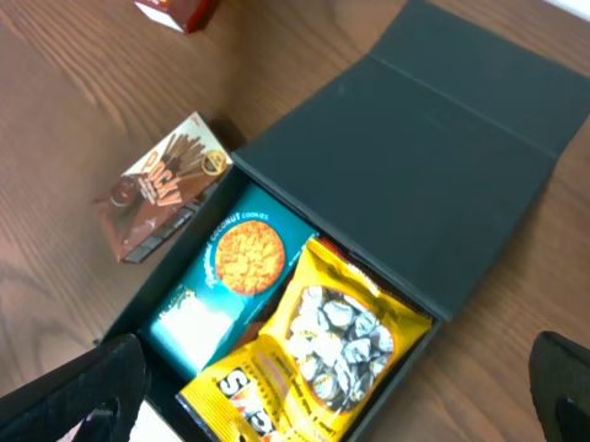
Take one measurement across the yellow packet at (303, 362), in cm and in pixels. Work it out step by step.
Real size ≈ 9.5 cm
Opposite edges: (263, 328), (359, 410)
Size in the image = √((359 - 263)² + (410 - 328)²) = 126 px
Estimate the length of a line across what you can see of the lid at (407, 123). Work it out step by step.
Real size ≈ 19.9 cm
Opposite edges: (338, 77), (526, 205)
Size in the image = √((526 - 338)² + (205 - 77)²) = 227 px
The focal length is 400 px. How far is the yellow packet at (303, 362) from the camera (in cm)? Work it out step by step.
Distance = focal length × real size / size in the image = 400 × 9.5 / 126 = 30.2 cm
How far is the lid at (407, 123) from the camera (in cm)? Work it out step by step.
Distance = focal length × real size / size in the image = 400 × 19.9 / 227 = 35.1 cm
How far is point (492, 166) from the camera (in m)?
0.323
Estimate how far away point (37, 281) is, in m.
0.429
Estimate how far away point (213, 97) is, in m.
0.426
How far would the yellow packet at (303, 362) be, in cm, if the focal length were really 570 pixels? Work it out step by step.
Distance = focal length × real size / size in the image = 570 × 9.5 / 126 = 43.0 cm
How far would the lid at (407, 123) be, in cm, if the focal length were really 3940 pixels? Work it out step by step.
Distance = focal length × real size / size in the image = 3940 × 19.9 / 227 = 345.4 cm
